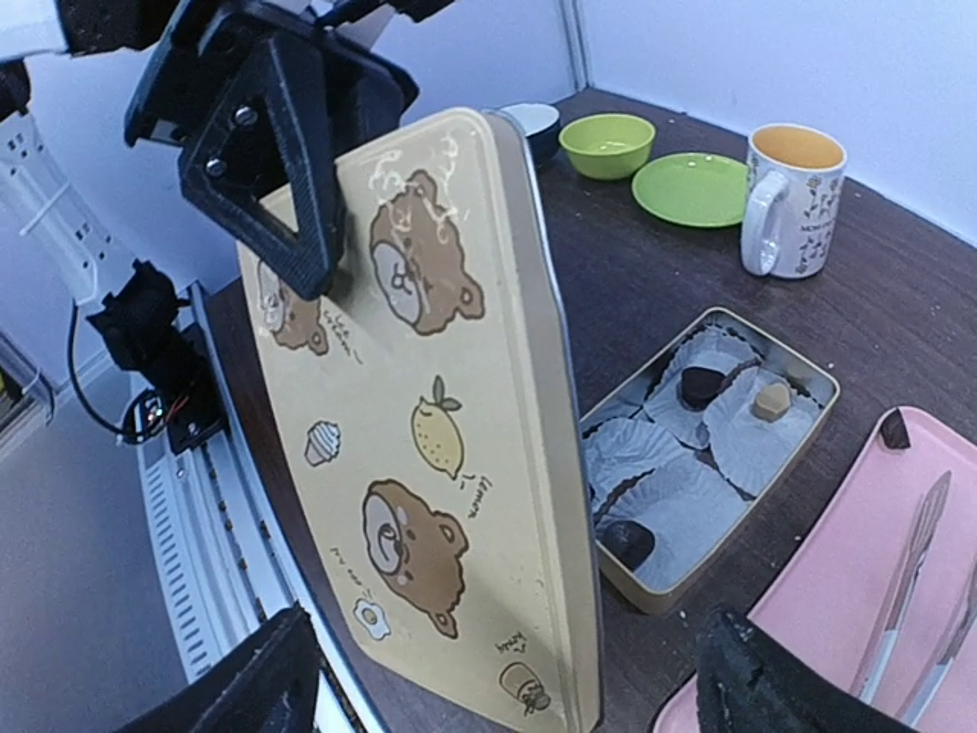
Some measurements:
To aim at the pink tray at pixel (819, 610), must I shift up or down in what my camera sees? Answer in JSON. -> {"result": "down"}
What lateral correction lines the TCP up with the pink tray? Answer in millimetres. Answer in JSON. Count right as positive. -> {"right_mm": 192}
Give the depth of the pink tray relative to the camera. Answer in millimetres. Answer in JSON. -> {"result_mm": 245}
